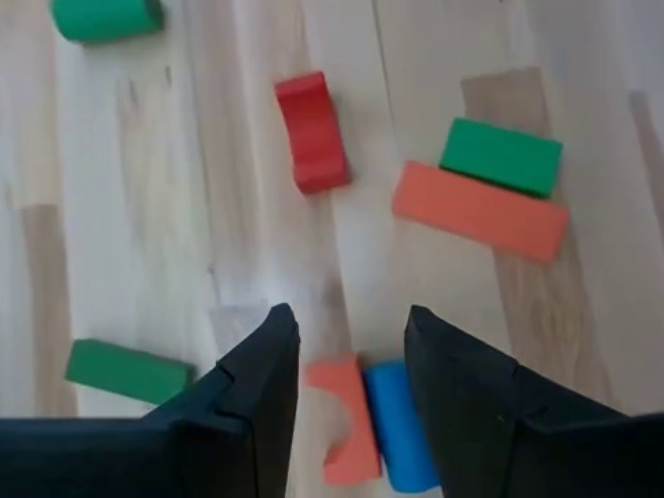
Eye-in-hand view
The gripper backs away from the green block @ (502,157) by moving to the left.
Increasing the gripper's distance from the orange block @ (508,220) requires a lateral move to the left.
